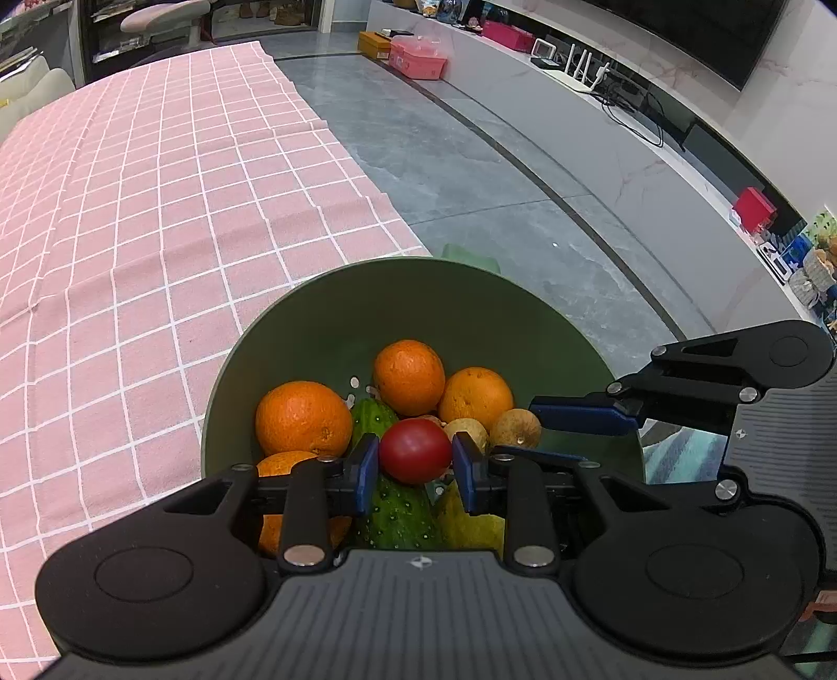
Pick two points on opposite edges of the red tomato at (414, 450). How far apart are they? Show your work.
Actual size ≈ 2.6 cm
Edge pixels: (411, 419), (418, 484)
Size in the image = √((418 - 411)² + (484 - 419)²) = 65 px
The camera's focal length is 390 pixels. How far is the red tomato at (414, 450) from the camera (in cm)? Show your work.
Distance from the camera = focal length × actual size / size in the image = 390 × 2.6 / 65 = 15.6 cm
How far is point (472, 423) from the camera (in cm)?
19.4
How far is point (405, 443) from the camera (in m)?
0.146
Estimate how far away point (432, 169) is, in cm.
113.2
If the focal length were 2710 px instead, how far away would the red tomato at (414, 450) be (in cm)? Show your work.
Distance from the camera = focal length × actual size / size in the image = 2710 × 2.6 / 65 = 108.4 cm
